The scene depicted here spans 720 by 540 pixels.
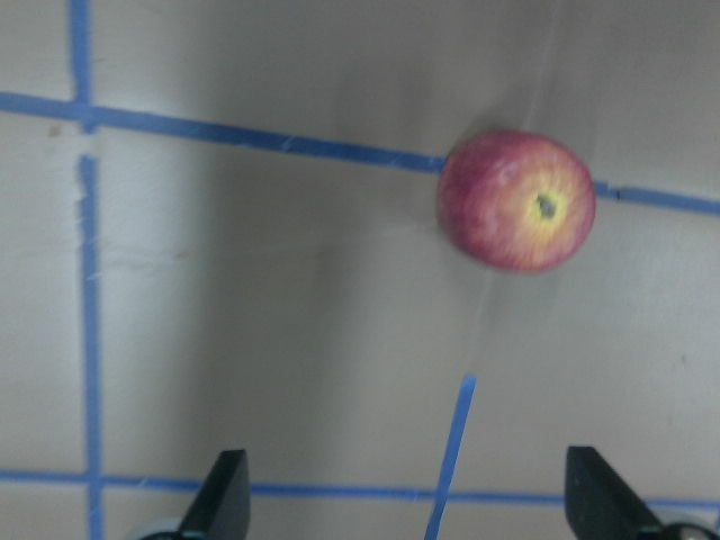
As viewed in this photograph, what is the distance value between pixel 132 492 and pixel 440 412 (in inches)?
8.53

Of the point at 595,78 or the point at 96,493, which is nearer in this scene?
the point at 595,78

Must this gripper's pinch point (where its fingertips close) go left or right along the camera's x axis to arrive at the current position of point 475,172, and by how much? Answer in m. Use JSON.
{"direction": "right", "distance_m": 0.042}

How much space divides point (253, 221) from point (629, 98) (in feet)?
0.74

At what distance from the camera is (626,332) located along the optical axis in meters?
0.35

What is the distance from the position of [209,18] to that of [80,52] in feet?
0.22

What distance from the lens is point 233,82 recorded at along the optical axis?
27.3 cm

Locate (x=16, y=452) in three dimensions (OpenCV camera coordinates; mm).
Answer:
(-224, 117, 335)

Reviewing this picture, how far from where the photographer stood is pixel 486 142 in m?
0.26

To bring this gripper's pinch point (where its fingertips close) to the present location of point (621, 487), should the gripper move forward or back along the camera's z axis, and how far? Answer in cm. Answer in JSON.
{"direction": "back", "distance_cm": 4.1}

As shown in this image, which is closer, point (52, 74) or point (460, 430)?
point (52, 74)

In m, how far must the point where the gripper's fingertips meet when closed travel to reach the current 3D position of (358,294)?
0.17

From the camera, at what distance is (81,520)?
1.174 feet

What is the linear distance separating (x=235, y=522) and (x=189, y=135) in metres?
0.21

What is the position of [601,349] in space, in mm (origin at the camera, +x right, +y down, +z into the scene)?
(162, 53, 355)

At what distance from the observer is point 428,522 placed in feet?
1.28

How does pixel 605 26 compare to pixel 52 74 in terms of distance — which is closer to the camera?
pixel 52 74

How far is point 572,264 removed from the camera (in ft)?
1.09

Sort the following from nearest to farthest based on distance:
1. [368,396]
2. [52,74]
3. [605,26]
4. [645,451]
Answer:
[52,74], [605,26], [368,396], [645,451]

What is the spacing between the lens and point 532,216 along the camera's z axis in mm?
252

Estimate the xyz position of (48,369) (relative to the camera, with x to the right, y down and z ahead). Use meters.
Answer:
(-0.192, 0.059, 0.318)

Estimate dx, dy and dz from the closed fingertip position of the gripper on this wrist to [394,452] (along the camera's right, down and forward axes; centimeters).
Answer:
(0.9, 6.9, 20.6)

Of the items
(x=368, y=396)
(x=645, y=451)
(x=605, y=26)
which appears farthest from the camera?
(x=645, y=451)

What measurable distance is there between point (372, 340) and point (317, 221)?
0.282 feet

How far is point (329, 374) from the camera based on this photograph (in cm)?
33.9

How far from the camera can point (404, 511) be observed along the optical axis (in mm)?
385

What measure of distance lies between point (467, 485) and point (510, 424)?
0.06m
